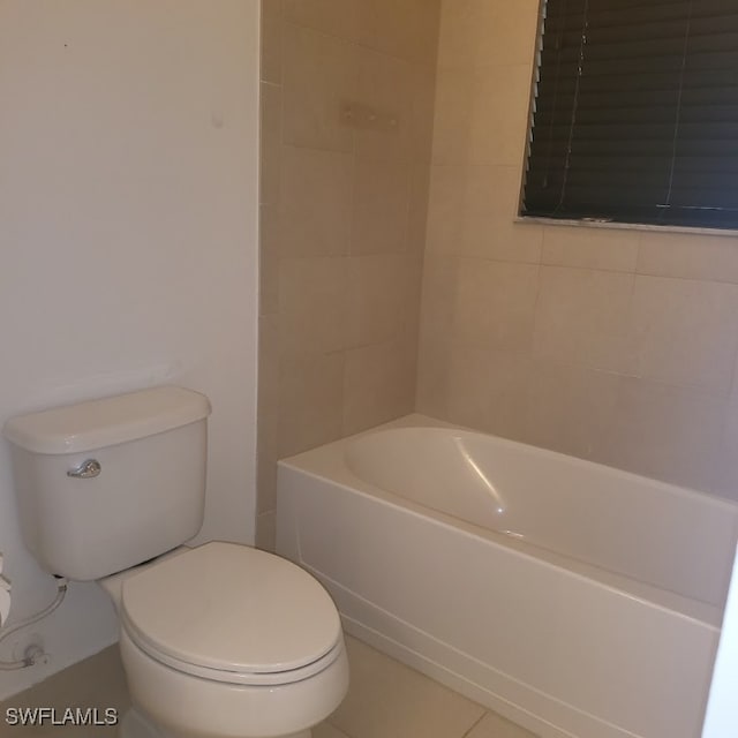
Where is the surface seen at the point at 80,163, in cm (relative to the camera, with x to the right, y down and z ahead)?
(-64, -45, 155)

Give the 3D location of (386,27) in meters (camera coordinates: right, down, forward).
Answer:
(0.06, -1.07, 2.19)

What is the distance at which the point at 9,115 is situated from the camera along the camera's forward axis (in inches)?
55.6

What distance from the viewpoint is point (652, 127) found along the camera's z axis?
2031mm

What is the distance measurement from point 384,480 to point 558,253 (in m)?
0.94

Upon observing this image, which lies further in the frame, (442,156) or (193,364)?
(442,156)

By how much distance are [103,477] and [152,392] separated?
0.93ft

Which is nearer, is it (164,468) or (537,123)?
(164,468)

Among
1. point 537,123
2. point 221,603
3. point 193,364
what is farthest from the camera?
point 537,123

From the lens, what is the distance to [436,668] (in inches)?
74.2

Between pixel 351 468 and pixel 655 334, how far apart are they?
3.35ft

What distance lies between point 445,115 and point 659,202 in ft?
2.61

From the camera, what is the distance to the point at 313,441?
226 cm

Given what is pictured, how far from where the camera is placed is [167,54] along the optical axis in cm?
165

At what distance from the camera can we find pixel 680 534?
2.05 meters

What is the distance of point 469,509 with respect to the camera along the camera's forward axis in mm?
2393

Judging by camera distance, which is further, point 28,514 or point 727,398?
point 727,398

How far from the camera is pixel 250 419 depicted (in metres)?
2.06

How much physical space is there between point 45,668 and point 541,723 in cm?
123

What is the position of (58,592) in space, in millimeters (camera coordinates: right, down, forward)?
(-750, 538, 1688)

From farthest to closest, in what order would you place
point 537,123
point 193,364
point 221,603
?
point 537,123 → point 193,364 → point 221,603

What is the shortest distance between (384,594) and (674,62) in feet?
5.59

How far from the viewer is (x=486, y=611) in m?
1.76
